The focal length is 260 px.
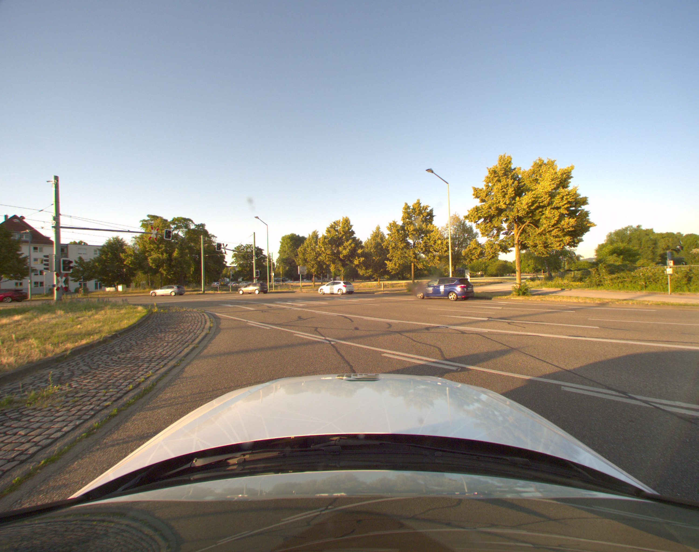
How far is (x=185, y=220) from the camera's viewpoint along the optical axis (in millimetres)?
47495

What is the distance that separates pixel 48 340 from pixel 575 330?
13.2 meters

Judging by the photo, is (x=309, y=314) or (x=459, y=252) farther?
(x=459, y=252)

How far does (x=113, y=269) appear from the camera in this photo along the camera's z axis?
4479cm

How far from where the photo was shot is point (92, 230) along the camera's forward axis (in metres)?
19.4

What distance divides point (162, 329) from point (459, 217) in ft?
104

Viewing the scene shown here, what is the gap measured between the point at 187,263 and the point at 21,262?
1950 cm

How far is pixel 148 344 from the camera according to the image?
5.98m

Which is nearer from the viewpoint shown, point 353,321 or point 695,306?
point 353,321

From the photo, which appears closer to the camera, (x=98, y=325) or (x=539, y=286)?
(x=98, y=325)

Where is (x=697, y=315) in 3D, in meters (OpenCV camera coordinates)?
(13.10, 1.54, 9.99)

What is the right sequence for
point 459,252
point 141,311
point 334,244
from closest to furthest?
point 141,311
point 459,252
point 334,244

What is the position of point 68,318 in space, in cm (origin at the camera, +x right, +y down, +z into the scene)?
(-1096, 167, 1003)

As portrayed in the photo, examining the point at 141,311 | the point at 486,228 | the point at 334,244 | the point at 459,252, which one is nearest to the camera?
the point at 141,311

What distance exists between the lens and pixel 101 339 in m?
6.04

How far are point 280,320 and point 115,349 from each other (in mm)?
4908

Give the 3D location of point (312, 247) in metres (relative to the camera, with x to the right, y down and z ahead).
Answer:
(-7.11, -4.58, 44.82)

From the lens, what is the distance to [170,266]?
41103 mm

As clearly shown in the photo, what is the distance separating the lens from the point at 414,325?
8491mm

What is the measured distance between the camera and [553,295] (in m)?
19.0

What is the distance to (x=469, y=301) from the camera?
16.6 m

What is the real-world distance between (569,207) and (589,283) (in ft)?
37.2

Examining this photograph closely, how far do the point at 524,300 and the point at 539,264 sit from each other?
34.6 metres
